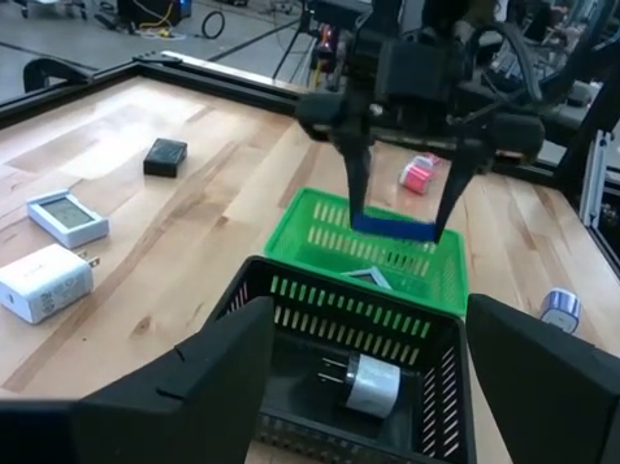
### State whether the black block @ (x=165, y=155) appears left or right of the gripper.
left

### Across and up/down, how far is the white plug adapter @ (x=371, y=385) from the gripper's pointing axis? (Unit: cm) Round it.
1 to the right, then 12 down

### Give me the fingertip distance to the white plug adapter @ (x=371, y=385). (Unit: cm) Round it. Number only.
16

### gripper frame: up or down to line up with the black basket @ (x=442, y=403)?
down

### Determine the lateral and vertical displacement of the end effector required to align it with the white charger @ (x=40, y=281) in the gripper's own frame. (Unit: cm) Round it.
20 to the left, then 6 down

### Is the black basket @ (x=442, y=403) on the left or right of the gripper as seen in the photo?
right

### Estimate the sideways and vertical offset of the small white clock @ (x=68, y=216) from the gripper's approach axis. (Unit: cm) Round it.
23 to the left, then 5 down

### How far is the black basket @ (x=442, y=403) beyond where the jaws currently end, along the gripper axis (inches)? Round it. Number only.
4

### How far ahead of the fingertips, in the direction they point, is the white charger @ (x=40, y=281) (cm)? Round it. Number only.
14

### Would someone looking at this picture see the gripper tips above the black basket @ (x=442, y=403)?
yes

